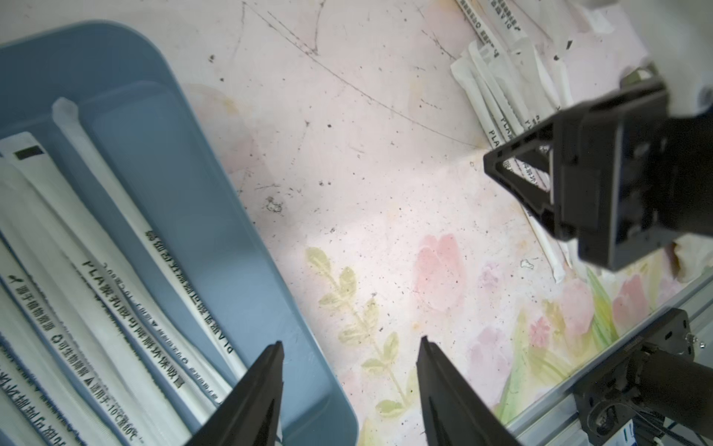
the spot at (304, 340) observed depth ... 186 mm.
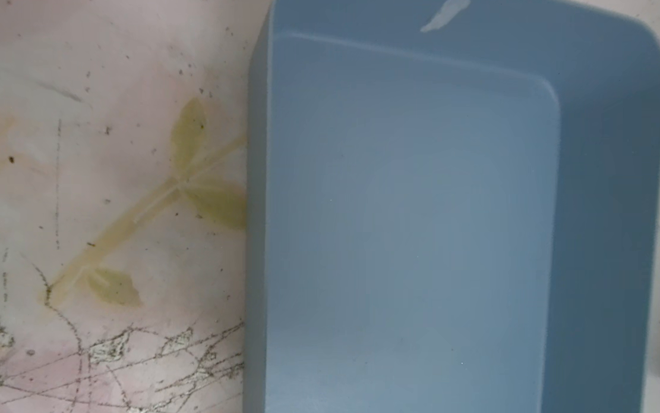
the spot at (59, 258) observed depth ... 123 mm.
